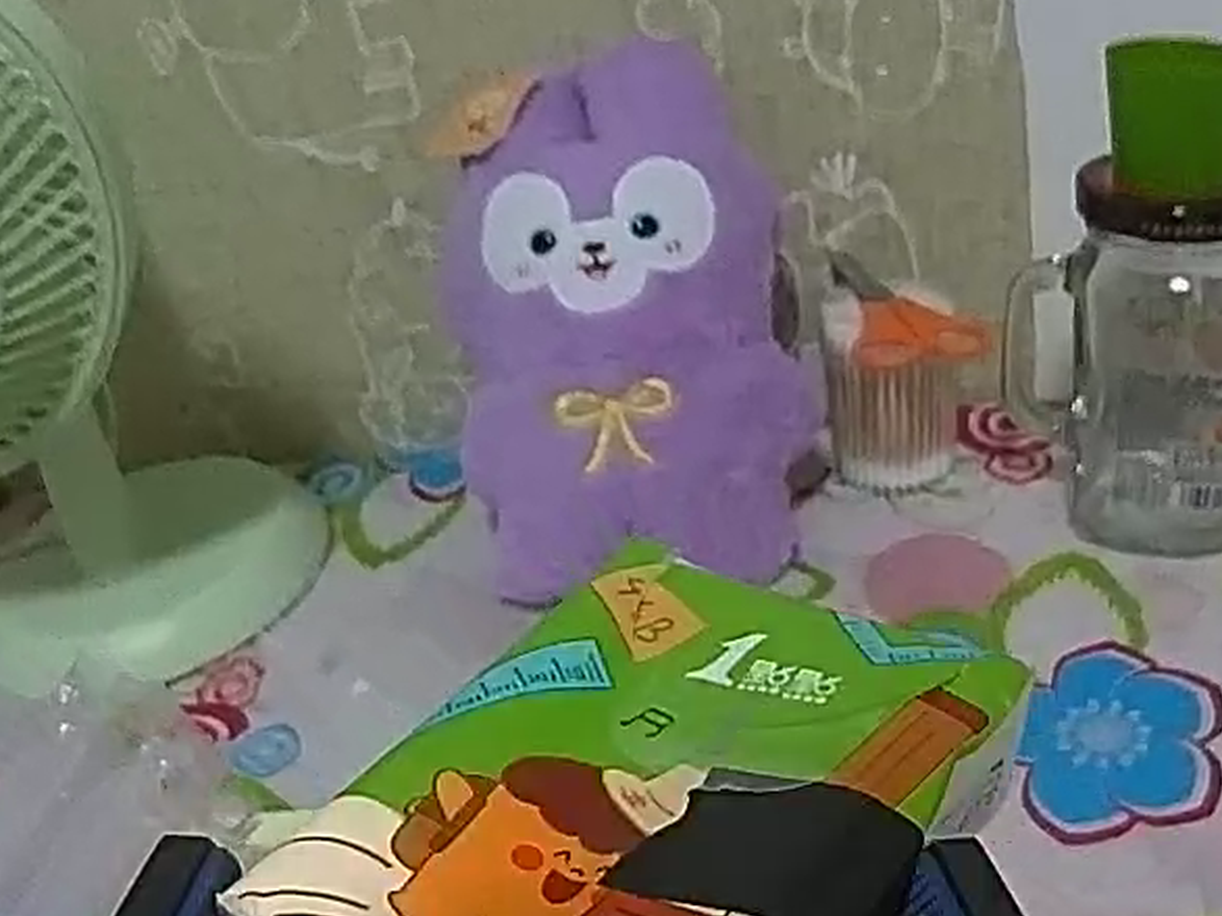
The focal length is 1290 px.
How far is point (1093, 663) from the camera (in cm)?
41.8
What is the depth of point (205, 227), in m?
0.599
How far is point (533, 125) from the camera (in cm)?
50.8
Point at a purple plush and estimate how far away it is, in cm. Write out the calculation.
Location: (606, 259)
Edge pixels: (461, 342), (771, 301)
Apparent size = sqrt((771 - 461)**2 + (342 - 301)**2) = 313 px
Physical size ~ 12.2 cm
Depth = focal length * physical size / apparent size = 1290 * 12.2 / 313 = 50.3 cm
